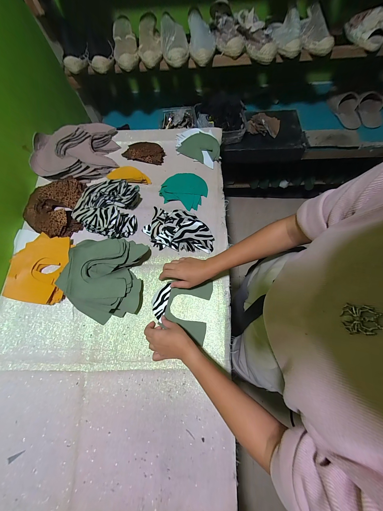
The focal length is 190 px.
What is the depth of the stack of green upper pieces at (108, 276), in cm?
50.2
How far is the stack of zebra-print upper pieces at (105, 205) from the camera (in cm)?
56.7
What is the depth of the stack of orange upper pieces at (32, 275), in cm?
53.0
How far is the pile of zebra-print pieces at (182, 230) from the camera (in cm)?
54.4
